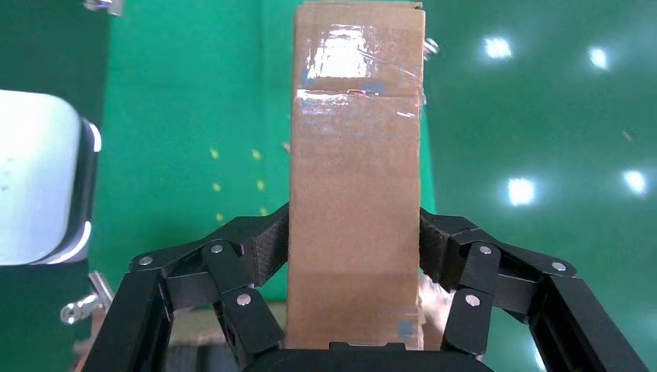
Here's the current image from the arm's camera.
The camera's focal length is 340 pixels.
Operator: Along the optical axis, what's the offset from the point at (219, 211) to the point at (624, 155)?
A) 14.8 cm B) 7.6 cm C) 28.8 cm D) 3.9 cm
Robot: A
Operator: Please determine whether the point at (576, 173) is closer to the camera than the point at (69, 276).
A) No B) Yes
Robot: A
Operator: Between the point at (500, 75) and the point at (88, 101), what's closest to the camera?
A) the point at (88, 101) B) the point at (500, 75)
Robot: A
